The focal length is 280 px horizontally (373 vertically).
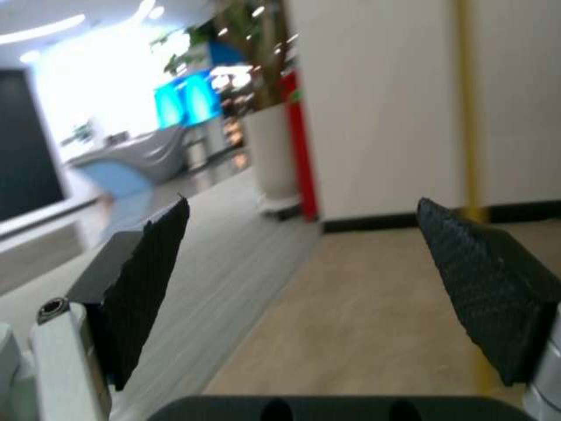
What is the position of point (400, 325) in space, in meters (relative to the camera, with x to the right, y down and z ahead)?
(0.273, 0.205, 0.655)

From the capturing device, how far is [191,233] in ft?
5.67

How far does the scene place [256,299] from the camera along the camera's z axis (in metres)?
0.91

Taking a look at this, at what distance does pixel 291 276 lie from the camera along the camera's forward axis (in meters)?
0.98

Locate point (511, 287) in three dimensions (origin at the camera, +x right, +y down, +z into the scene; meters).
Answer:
(0.063, 0.017, 0.078)

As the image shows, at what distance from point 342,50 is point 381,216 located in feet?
1.59

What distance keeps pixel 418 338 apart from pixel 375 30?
2.439 ft

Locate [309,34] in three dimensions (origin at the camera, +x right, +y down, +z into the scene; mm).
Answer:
(102, -485, 1068)

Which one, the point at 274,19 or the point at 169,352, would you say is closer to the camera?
the point at 169,352

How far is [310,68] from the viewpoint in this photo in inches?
43.38

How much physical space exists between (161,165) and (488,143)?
5.45 metres

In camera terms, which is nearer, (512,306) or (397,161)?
(512,306)

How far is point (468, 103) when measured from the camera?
1.257 ft

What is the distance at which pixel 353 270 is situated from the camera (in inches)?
35.89

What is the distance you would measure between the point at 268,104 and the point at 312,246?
725mm

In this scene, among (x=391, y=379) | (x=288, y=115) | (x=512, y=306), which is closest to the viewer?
(x=512, y=306)

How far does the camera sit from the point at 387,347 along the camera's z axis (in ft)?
2.01

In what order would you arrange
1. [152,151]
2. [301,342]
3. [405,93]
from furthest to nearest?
[152,151] > [405,93] > [301,342]

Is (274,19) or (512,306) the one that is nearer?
(512,306)

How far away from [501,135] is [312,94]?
0.63 metres

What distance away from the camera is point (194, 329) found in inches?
33.71

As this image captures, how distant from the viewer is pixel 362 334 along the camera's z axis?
664 millimetres

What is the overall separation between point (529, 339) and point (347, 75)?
1.05 meters
